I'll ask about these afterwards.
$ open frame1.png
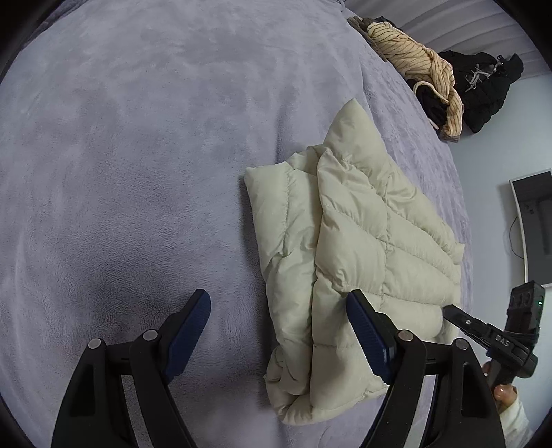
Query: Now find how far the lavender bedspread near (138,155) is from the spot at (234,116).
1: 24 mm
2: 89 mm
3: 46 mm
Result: 2
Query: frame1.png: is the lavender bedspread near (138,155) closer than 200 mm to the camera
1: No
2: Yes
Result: 2
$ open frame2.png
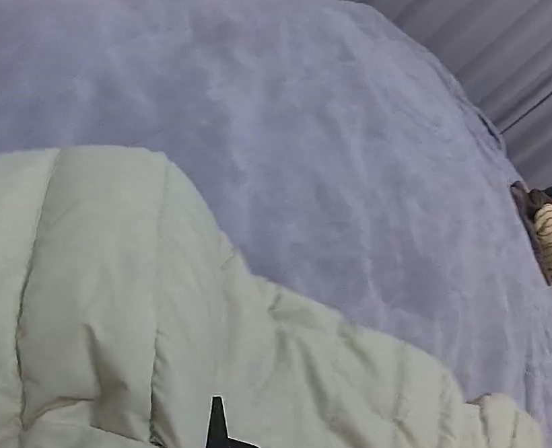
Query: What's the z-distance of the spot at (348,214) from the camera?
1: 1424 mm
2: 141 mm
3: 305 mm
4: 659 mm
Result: 3
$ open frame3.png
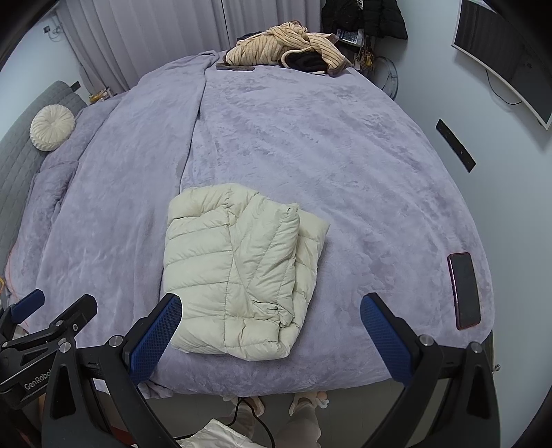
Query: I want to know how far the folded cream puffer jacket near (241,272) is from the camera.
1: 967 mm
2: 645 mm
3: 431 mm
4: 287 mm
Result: 4
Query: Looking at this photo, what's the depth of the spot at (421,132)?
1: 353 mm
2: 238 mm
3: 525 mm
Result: 3
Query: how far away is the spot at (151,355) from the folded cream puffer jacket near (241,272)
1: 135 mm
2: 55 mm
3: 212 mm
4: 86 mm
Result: 3
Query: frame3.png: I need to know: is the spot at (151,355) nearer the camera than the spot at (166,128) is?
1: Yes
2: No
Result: 1
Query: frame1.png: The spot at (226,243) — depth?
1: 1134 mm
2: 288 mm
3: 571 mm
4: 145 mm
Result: 4
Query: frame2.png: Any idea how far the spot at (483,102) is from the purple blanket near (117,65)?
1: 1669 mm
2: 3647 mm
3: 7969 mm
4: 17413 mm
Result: 1
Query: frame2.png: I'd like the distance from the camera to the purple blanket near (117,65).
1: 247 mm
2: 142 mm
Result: 1
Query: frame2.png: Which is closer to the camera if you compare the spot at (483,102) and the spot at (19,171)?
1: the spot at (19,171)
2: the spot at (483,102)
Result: 1
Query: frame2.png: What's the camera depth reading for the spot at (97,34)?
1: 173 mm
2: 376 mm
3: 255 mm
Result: 3
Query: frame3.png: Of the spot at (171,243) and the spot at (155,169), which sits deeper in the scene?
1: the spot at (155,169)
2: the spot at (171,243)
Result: 1
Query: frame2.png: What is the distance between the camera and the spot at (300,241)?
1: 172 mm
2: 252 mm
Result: 2
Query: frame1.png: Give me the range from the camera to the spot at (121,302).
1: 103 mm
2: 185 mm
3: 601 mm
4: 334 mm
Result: 1
